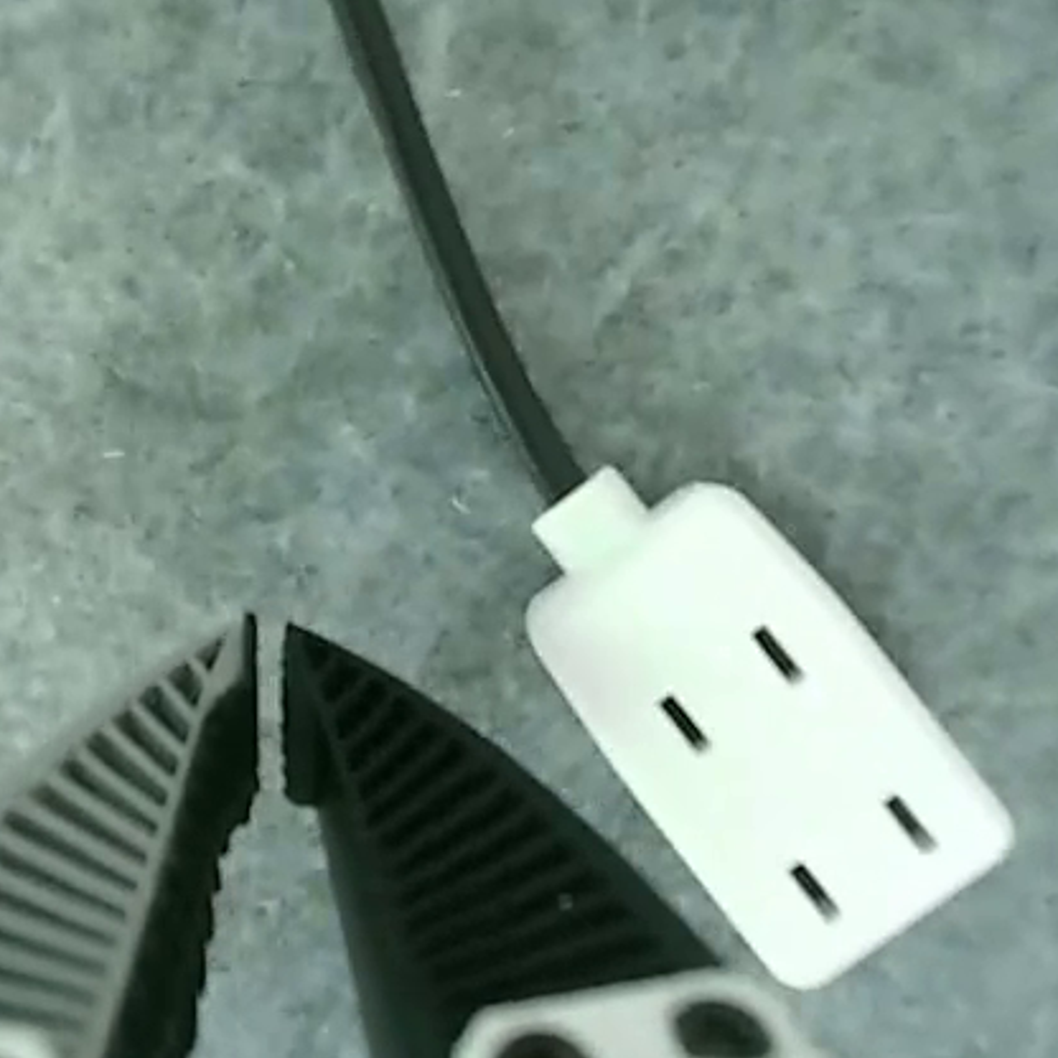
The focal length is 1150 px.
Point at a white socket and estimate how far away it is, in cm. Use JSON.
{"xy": [764, 728], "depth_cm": 12.3}
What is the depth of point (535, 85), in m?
0.143
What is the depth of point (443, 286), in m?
0.142
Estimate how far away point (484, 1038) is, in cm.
7.1
